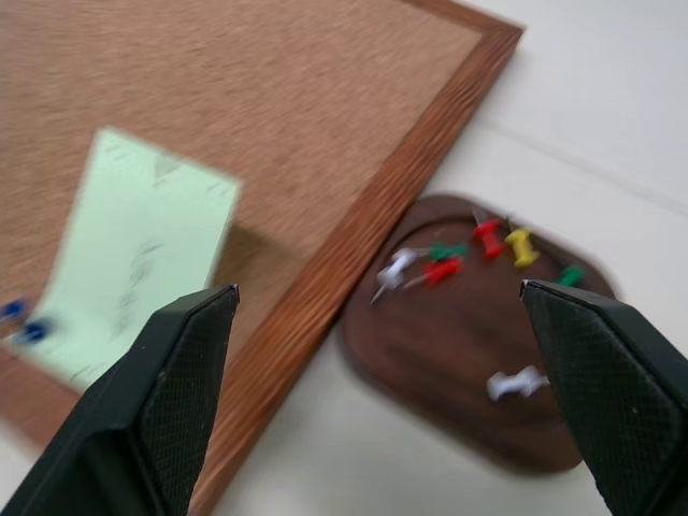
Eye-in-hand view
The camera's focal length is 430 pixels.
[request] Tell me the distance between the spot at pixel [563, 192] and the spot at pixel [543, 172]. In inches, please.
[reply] I get 0.6 inches.
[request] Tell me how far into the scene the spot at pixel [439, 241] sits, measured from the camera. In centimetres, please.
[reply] Its depth is about 16.4 centimetres.
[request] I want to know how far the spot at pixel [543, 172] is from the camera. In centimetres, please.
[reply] Estimated at 20.6 centimetres.
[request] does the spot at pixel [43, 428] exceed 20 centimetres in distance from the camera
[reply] No.
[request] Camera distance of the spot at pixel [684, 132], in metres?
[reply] It's roughly 0.236 metres from the lens.
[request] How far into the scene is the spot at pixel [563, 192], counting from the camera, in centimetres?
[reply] Its depth is about 20.0 centimetres.
